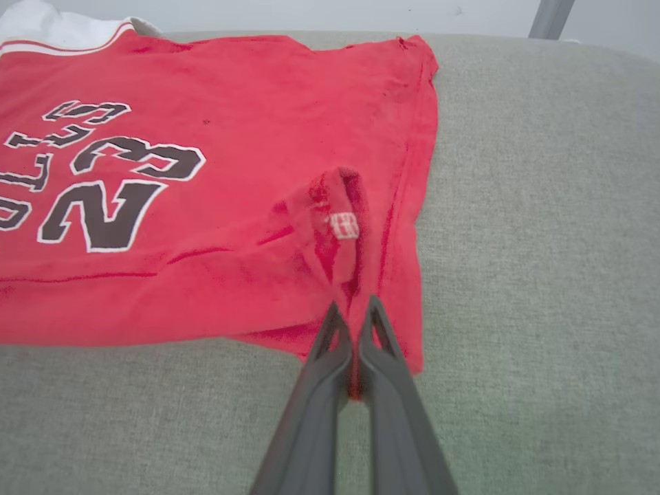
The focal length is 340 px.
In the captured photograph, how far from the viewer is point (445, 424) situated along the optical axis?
0.485 ft

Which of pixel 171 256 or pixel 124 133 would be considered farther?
pixel 124 133

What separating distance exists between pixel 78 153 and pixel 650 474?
13.59 inches

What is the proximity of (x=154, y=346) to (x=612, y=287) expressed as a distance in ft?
0.778

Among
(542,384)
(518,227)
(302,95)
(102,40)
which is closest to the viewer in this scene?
(542,384)

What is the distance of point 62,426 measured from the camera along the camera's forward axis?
0.164 m

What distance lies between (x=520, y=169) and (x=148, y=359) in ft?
0.793

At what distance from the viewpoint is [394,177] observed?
0.648 feet

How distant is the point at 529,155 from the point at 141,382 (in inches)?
10.37

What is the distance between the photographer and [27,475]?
0.518 feet

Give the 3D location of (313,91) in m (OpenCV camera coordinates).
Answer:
(-0.011, -0.110, 0.240)

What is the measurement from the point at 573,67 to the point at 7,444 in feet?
1.519

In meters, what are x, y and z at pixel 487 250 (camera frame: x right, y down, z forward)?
(0.087, 0.002, 0.185)

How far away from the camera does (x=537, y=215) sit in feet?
0.637

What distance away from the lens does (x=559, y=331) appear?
6.34 inches

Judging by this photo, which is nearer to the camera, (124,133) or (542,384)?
(542,384)

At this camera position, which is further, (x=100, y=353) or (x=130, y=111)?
(x=130, y=111)

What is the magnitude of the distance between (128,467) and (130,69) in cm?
27.4

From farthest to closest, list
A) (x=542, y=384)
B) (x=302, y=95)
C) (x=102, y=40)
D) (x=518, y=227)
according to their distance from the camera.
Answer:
1. (x=102, y=40)
2. (x=302, y=95)
3. (x=518, y=227)
4. (x=542, y=384)

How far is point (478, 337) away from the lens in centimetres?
16.3

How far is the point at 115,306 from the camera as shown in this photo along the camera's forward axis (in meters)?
0.167

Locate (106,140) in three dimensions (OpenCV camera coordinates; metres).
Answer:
(-0.145, -0.069, 0.225)

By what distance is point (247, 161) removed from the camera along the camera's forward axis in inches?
8.24
